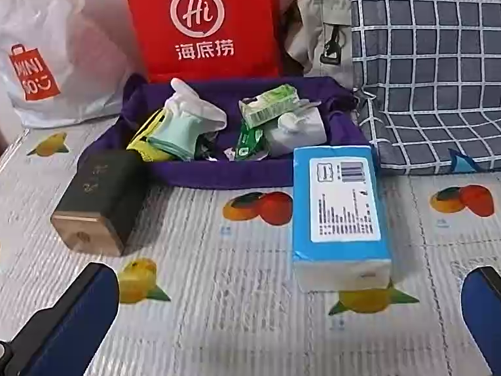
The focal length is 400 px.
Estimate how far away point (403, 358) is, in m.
0.316
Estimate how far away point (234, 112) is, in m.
0.629
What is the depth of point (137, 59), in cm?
67.4
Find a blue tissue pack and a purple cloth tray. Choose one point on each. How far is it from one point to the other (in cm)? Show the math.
Blue tissue pack: at (339, 227), depth ~ 37.1 cm
Purple cloth tray: at (143, 97), depth ~ 64.8 cm
Offset across the image ~ 33.7 cm
Depth offset = 64.8 - 37.1 = 27.7 cm
Distance = sqrt(offset across the image**2 + depth offset**2) = sqrt(33.7**2 + 27.7**2) = 43.6 cm
